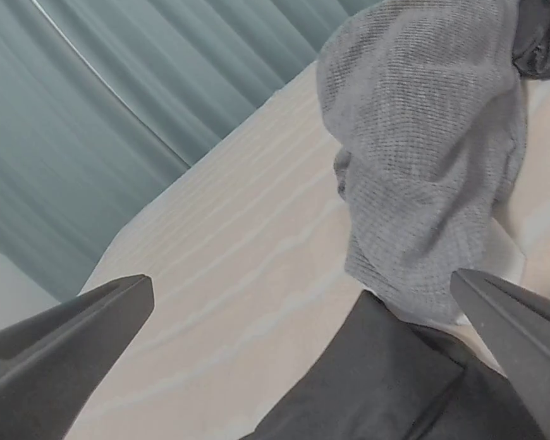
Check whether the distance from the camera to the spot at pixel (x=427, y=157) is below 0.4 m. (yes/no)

yes

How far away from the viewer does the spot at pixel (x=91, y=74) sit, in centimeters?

129.3 cm

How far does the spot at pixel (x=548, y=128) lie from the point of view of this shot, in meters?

0.168 m

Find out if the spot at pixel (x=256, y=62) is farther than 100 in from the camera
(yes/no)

no

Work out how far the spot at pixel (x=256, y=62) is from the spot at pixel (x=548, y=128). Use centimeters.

125.3 cm

